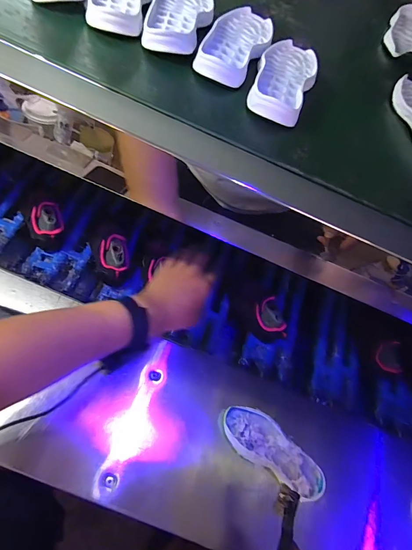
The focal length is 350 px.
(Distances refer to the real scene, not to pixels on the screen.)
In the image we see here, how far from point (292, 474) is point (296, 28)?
0.648 m

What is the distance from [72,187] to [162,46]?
41.1 cm

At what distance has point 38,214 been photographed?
60.8cm

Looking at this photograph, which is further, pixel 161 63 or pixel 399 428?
pixel 399 428

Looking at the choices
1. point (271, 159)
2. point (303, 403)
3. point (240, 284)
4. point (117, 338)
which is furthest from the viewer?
point (240, 284)

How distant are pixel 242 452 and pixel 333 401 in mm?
235

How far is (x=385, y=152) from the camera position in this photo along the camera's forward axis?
42.4 centimetres

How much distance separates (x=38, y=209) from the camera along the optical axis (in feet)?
1.993

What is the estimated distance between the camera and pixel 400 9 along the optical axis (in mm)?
599

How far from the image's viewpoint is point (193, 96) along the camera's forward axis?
36.5cm

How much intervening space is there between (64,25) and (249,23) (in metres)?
0.231

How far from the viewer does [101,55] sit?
1.213 ft

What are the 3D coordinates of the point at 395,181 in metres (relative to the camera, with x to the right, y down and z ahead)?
(0.216, -0.107, 0.398)

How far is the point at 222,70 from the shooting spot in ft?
1.248

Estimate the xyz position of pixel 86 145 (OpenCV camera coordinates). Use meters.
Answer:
(-0.274, -0.298, 0.802)

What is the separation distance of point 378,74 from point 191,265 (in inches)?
15.35

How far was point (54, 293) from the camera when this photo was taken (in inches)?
22.57

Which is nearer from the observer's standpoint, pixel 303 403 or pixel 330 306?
pixel 303 403

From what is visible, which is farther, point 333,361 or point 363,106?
point 333,361

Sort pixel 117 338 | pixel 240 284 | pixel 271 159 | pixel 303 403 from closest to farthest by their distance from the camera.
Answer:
1. pixel 271 159
2. pixel 117 338
3. pixel 303 403
4. pixel 240 284

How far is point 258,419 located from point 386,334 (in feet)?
1.124

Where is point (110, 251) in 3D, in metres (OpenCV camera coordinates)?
(-0.165, -0.041, 0.602)

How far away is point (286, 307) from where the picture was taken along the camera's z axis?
0.729 m
